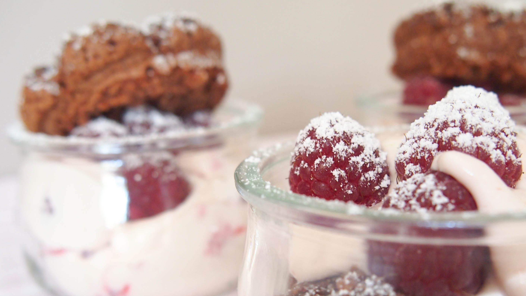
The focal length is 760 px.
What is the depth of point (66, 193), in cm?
24.1
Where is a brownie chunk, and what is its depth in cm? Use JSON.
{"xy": [126, 74], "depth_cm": 24.9}
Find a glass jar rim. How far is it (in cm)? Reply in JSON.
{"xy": [141, 143], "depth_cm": 23.5}
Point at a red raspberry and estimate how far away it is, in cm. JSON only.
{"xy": [431, 260], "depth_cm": 15.0}
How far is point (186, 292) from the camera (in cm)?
24.4
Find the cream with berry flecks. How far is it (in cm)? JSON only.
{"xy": [133, 246], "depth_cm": 23.5}
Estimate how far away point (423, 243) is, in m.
0.148
